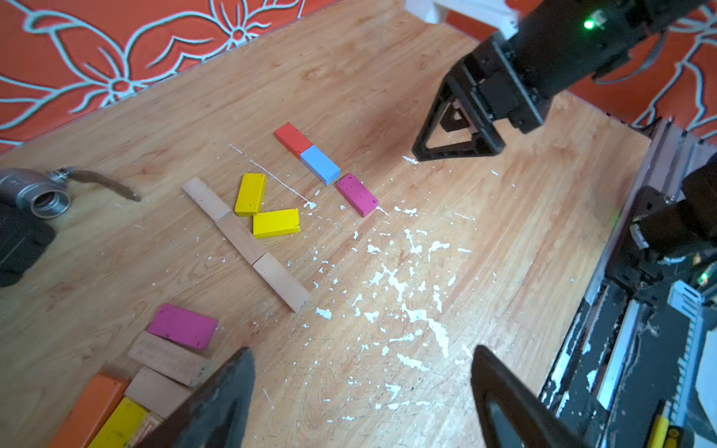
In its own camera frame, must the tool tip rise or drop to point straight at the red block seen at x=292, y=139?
Up, as the camera sees it.
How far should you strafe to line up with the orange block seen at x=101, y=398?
About 9.7 inches to the left.
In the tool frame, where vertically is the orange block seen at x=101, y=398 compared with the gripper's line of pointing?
Shift 6.4 inches down to line up.
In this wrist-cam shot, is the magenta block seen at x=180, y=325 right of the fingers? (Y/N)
N
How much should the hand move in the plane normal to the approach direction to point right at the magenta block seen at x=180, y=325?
Go 7.7 inches to the left and 5.1 inches down.
